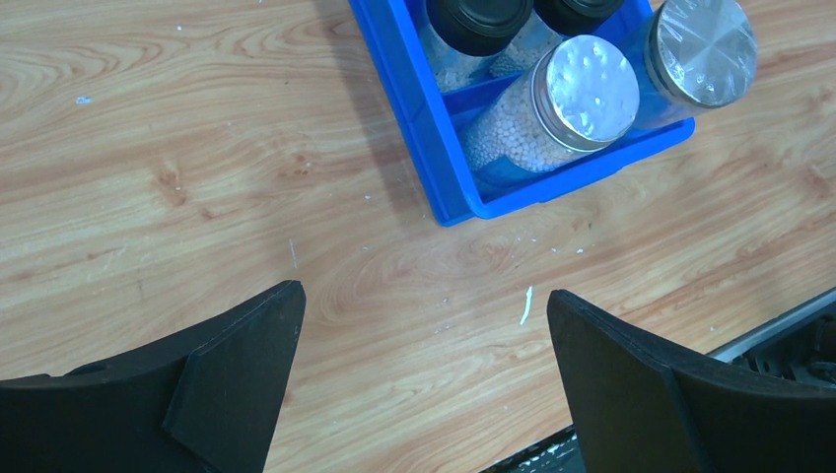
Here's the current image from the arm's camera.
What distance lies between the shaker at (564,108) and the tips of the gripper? The gap is 12.2 centimeters.
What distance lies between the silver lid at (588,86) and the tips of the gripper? The gap is 14.1 centimeters.
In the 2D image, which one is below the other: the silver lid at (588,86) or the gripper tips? The gripper tips appear below the silver lid at (588,86) in the 2D image.
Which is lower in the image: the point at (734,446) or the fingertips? The point at (734,446) is lower in the image.
